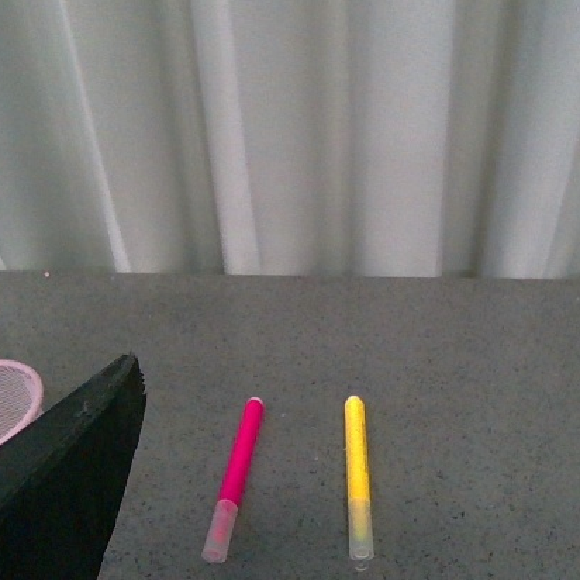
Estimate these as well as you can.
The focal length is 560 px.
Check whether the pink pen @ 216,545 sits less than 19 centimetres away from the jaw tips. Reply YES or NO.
NO

